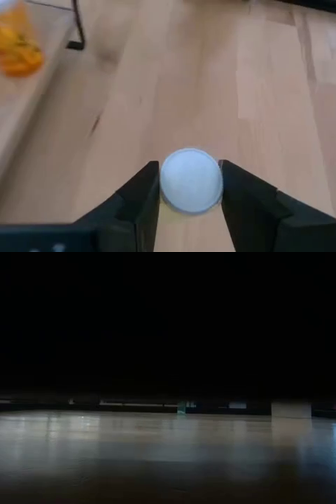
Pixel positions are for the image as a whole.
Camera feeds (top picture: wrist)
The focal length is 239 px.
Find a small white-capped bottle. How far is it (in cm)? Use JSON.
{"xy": [191, 181], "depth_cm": 9.3}
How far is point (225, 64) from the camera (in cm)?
30.1
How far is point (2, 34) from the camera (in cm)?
16.2
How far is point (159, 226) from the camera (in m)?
0.197
